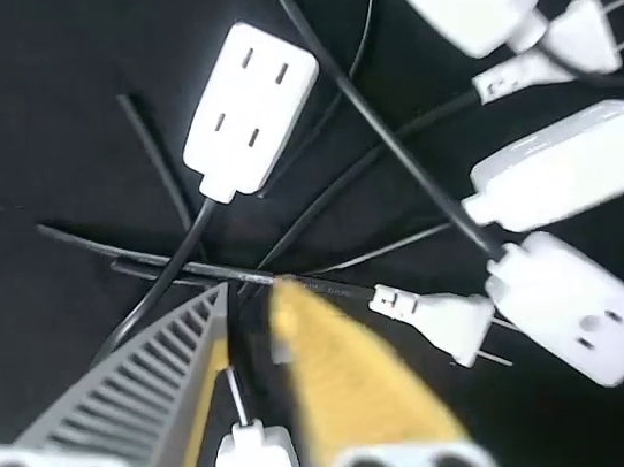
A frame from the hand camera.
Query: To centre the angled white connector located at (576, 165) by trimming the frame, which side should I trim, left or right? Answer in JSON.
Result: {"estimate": "left"}
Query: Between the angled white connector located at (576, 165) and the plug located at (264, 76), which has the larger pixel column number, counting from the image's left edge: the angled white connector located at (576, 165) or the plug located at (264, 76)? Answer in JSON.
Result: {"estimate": "the angled white connector"}
